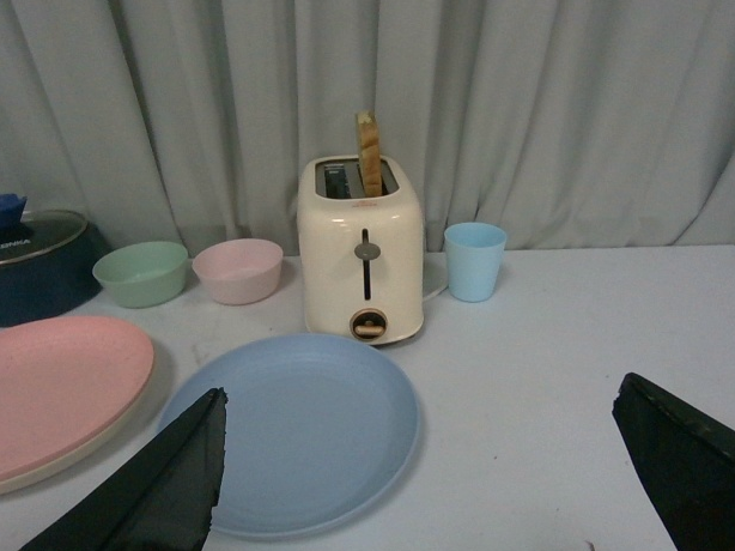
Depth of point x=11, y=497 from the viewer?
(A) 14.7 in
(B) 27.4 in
(A)
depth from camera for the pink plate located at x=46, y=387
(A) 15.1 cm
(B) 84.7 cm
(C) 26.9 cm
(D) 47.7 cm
(D)
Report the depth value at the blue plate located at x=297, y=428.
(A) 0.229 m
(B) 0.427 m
(B)
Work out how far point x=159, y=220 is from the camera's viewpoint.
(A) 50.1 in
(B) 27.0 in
(B)
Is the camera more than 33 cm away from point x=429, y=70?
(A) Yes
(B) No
(A)
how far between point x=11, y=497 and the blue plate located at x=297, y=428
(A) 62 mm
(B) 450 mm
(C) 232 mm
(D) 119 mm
(C)
